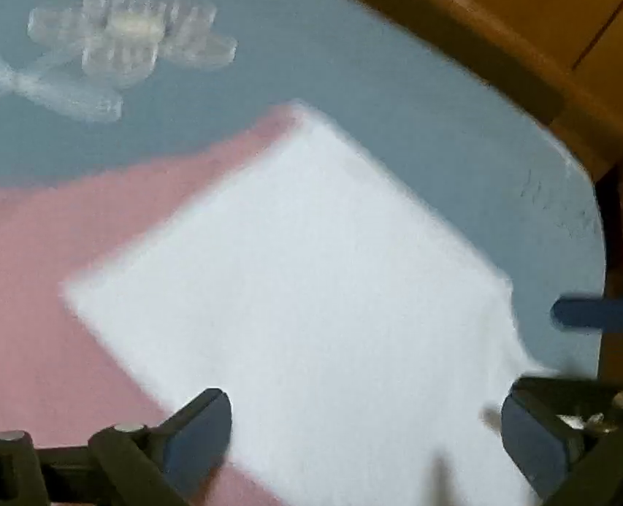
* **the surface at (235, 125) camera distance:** 33.9 centimetres
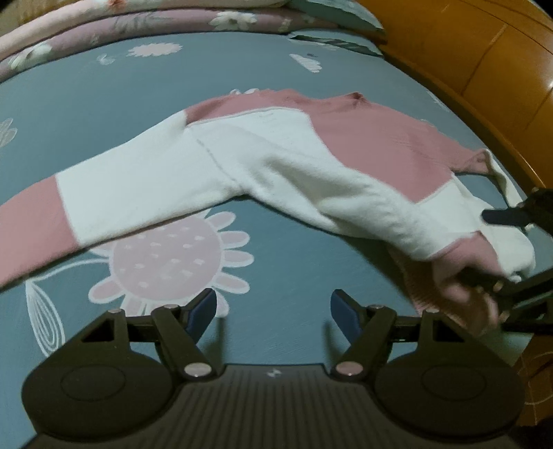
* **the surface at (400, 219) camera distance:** 18.1 centimetres
